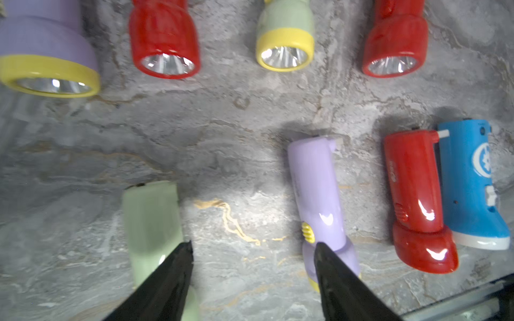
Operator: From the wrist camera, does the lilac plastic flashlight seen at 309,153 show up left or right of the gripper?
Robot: Right.
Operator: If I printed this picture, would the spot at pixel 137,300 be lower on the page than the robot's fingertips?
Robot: Yes.
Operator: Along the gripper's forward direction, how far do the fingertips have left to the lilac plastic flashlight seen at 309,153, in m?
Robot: Roughly 0.070 meters.
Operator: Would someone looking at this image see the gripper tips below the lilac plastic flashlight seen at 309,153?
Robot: Yes.
